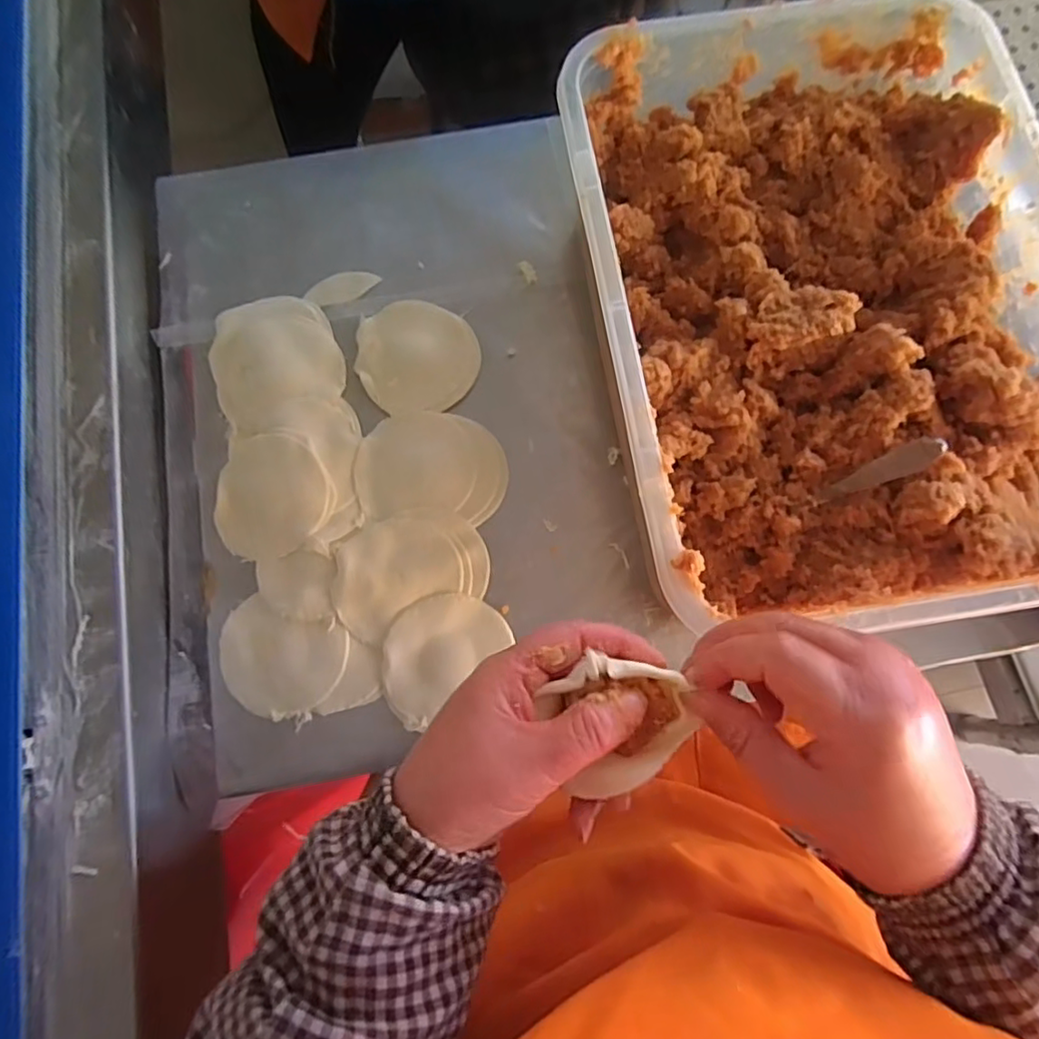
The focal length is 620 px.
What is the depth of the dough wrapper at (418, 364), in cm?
46.6
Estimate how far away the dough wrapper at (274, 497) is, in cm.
43.2
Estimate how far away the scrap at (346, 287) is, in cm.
48.4
